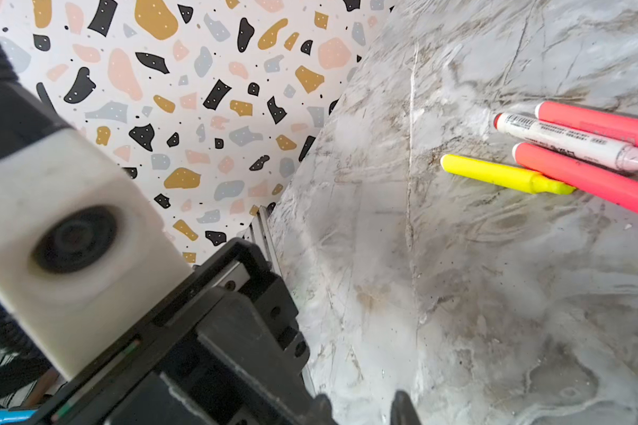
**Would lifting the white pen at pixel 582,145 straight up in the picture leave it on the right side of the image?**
Yes.

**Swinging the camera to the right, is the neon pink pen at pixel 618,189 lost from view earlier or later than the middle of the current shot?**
Later.

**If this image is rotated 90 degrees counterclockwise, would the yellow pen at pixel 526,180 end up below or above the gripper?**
Above.

